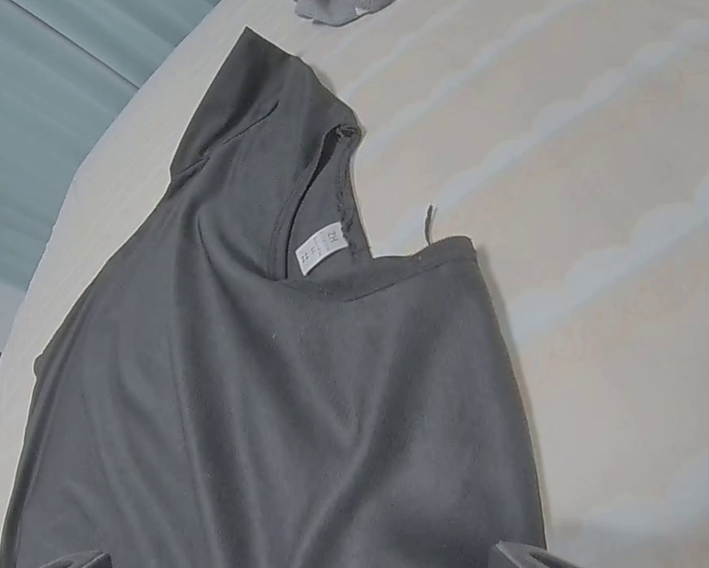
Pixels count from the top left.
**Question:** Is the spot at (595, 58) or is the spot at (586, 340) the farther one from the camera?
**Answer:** spot at (595, 58)

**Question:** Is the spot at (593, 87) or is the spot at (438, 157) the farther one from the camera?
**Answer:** spot at (438, 157)

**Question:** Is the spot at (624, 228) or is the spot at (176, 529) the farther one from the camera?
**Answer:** spot at (176, 529)

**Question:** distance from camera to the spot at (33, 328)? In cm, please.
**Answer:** 72

